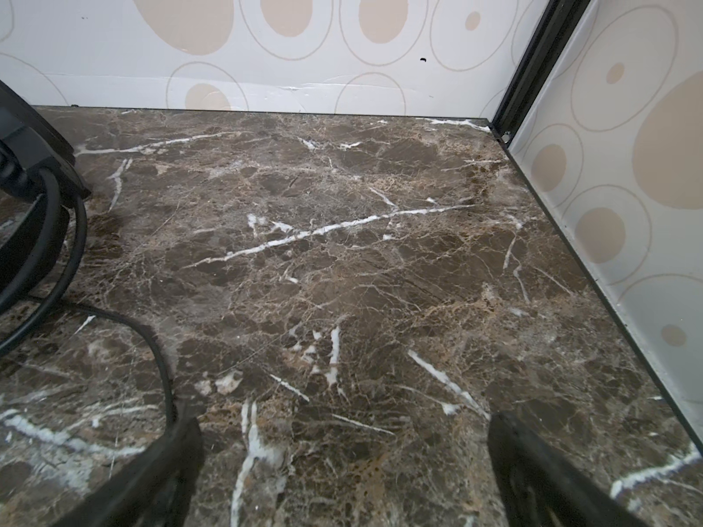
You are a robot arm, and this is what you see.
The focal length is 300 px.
**Question:** depth from camera for the black headphones near <0, 160>
**Answer:** 20 cm

**Question:** Calculate the distance from pixel <326, 488> to the black headphones near <0, 160>.
**Answer:** 29 cm

**Question:** What's the depth to pixel <116, 428>?
**Answer:** 17 cm

